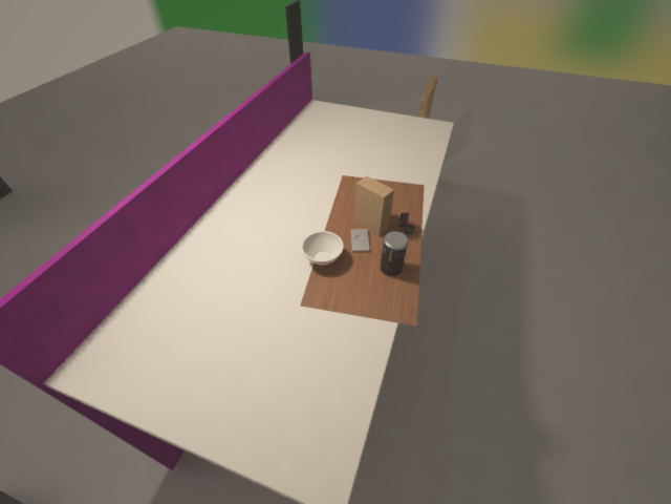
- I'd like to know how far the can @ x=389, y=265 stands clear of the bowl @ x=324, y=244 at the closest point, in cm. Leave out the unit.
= 11.1
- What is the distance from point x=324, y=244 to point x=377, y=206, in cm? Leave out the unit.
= 19.6
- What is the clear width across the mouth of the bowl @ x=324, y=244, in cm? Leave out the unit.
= 11.3
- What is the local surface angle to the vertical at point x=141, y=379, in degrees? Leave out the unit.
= 90
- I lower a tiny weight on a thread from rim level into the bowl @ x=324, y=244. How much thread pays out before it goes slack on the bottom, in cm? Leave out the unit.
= 5.2
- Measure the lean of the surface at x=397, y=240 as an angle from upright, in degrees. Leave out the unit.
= 89
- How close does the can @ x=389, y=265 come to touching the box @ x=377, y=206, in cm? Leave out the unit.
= 10.0
